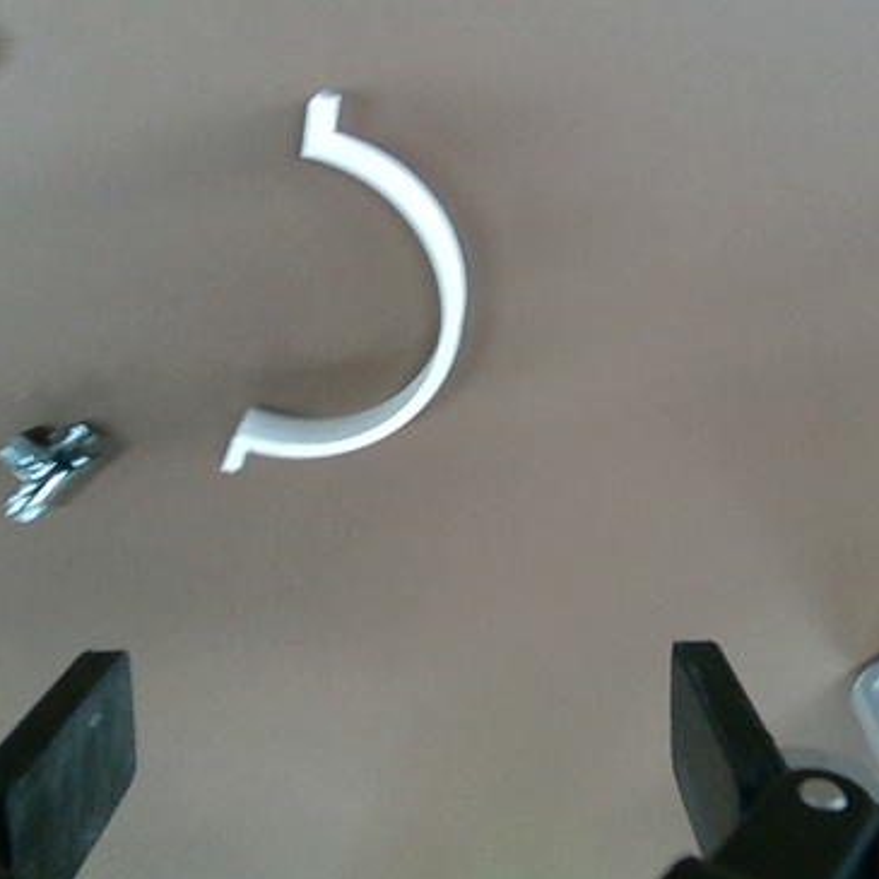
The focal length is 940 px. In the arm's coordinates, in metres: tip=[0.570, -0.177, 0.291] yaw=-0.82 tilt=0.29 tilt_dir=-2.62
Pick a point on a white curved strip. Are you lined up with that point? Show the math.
White curved strip: pixel (278, 437)
Spot straight below the gripper: (482, 222)
Offset right in the picture ≈ -0.102 m
Offset up in the picture ≈ -0.105 m
Picture right, in the arm's axes = (cos(yaw), sin(yaw)) = (cos(-0.82), sin(-0.82)) = (0.682, -0.731)
Picture up, in the arm's axes = (-sin(yaw), cos(yaw)) = (0.731, 0.682)
Move = offset right × picture right + offset up × picture up = -0.102 × (0.682, -0.731) + (-0.105) × (0.731, 0.682) = (-0.146, 0.003) m
Goal = tip + move = (0.570, -0.177) + (-0.146, 0.003) = (0.424, -0.174) m
Length of the move = √((-0.146)² + 0.003²) = 0.146 m
Lined up (within 0.02 m)? 0.146 ≥ 0.02, so no
